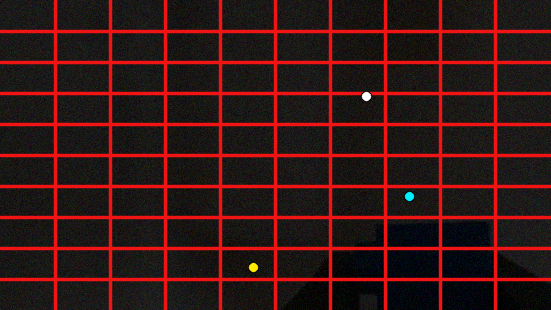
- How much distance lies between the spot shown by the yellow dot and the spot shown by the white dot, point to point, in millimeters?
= 62
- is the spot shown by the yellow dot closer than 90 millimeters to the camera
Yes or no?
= No
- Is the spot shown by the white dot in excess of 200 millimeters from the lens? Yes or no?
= No
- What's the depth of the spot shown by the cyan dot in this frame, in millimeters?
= 170
